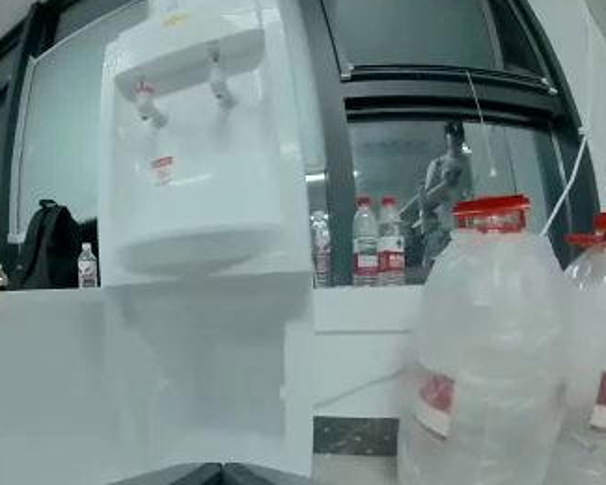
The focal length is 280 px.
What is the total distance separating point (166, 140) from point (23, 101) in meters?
1.84

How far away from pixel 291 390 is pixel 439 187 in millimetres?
946

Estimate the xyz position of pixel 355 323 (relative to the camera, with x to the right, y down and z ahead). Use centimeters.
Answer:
(11.5, 16.6, 59.6)

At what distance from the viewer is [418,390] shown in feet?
1.42

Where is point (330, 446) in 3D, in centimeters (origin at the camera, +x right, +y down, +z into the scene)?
(8.7, 44.2, 53.5)

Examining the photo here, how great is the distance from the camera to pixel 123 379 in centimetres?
30.7

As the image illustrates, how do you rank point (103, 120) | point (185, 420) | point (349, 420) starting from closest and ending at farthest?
point (185, 420) → point (103, 120) → point (349, 420)

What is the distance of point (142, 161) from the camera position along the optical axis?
0.40 metres

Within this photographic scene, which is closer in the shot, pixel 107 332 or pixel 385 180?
pixel 107 332

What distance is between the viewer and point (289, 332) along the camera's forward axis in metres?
0.33

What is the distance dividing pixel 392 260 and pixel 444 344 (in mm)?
343

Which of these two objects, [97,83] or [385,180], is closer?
[385,180]

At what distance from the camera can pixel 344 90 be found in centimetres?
98.9

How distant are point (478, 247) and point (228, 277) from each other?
1.157 feet

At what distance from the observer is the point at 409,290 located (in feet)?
2.00

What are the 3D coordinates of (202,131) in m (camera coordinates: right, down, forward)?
(-0.136, -0.166, 0.398)

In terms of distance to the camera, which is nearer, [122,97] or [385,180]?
[122,97]

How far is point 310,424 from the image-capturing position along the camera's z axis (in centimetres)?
30.9

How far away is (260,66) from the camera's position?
1.322ft

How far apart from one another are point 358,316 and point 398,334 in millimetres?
92

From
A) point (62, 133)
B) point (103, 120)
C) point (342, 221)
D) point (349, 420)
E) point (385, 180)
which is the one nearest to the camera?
point (103, 120)

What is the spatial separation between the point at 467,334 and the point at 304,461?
11.02 inches

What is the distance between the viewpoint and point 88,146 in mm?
1124
